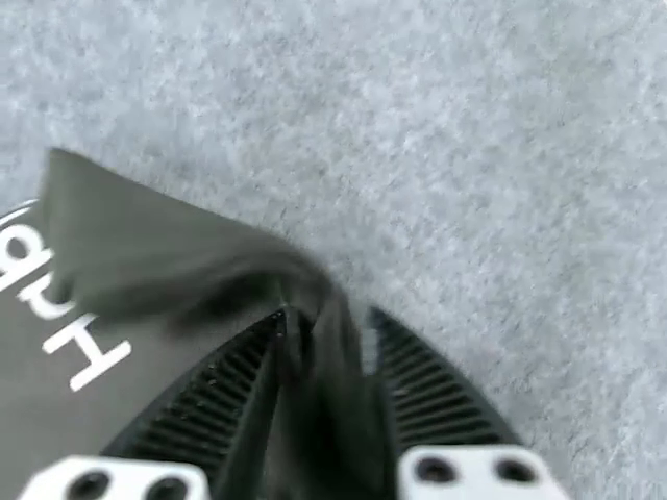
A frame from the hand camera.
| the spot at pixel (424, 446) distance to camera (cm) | 8.0 |
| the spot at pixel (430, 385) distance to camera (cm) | 9.6 |
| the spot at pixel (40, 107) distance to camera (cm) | 18.1 |
